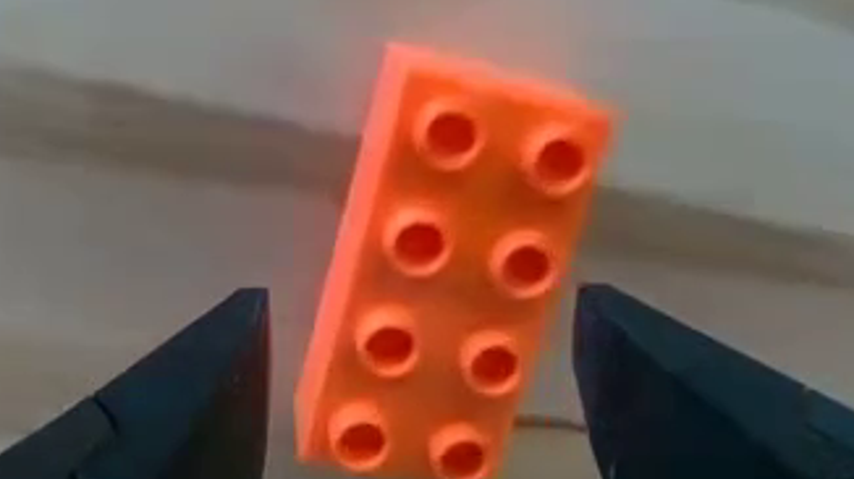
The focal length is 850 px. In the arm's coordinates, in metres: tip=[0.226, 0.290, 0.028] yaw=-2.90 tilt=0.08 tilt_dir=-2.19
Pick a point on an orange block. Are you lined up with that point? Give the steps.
Orange block: pixel (454, 255)
Where the gripper would land: (417, 270)
Offset right in the image ≈ 0.006 m
Offset up in the image ≈ 0.002 m
Image right, in the arm's axes = (cos(yaw), sin(yaw)) = (cos(-2.90), sin(-2.90)) = (-0.971, -0.239)
Image up, in the arm's axes = (-sin(yaw), cos(yaw)) = (0.239, -0.971)
Move = offset right × image right + offset up × image up = 0.006 × (-0.971, -0.239) + 0.002 × (0.239, -0.971) = (-0.005, -0.003) m
Target = tip + move = (0.226, 0.290) + (-0.005, -0.003) = (0.221, 0.287) m
Length of the move = √((-0.005)² + (-0.003)²) = 0.006 m
Lined up (within 0.02 m)? 0.006 < 0.02, so yes
